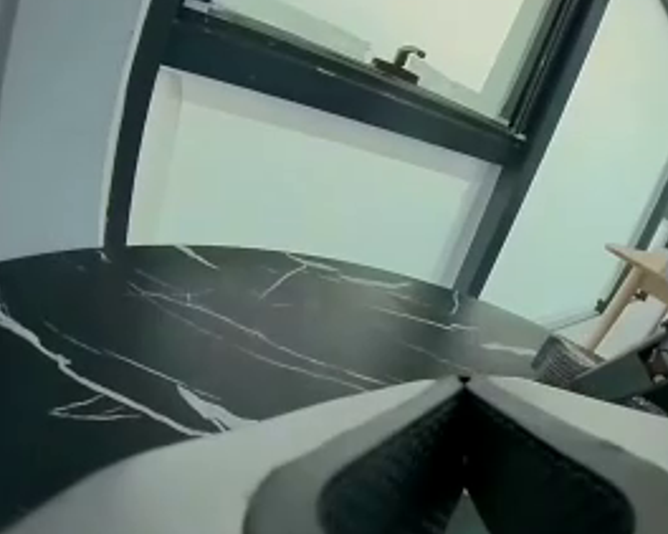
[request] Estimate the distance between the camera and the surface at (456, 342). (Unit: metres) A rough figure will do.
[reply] Around 0.37 metres.
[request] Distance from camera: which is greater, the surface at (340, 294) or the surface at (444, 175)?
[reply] The surface at (444, 175).
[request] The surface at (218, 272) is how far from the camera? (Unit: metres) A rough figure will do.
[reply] Roughly 0.37 metres.
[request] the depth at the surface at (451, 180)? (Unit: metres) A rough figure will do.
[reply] Depth: 0.96 metres.
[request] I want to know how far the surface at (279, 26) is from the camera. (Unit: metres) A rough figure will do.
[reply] Approximately 0.61 metres.
